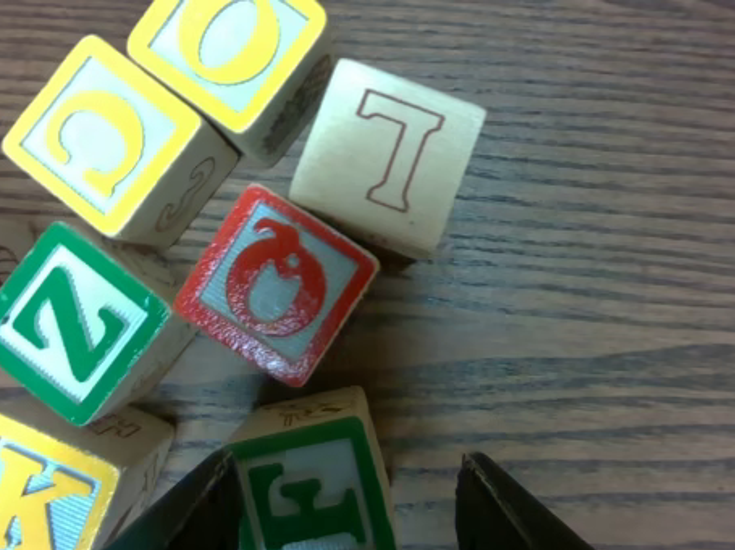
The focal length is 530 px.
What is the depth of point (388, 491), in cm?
10.9
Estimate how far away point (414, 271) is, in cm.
12.8
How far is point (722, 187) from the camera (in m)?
0.126
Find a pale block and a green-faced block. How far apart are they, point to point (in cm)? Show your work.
Pale block: pixel (394, 131), depth: about 9.8 cm
Green-faced block: pixel (79, 329), depth: about 10.0 cm
Offset in the image plane: about 7.1 cm
Depth offset = 10.0 - 9.8 = 0.2 cm
Total distance = sqrt(offset in the image plane^2 + depth offset^2) = sqrt(7.1^2 + 0.2^2) = 7.1 cm
